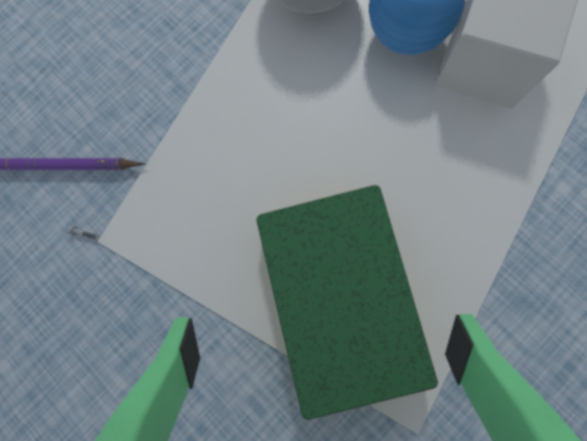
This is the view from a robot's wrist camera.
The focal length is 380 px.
Give the depth of the ball at (414,17) relative to the camera. (Unit: cm) No need to be exact. Just the number.
19
Give the depth of the block at (507,42) relative to the camera. (Unit: cm) No need to be exact. Just the number.
18
Give the depth of the pen at (60,163) relative to the camera. (Unit: cm) No need to be exact. Just the number.
23
Give the depth of the bolt at (75,230) relative to the camera. (Unit: cm) No need to be exact. Just the number.
22
Give the depth of the sponge at (344,304) relative to the camera. (Unit: cm) No need to be exact. Just the number.
18
Give the depth of pixel (442,238) relative to the camera. (Unit: cm) No need to be exact. Just the number.
21
Where along the depth axis is pixel (30,365), counting from the camera, in cm? No need to be exact. Just the number.
22
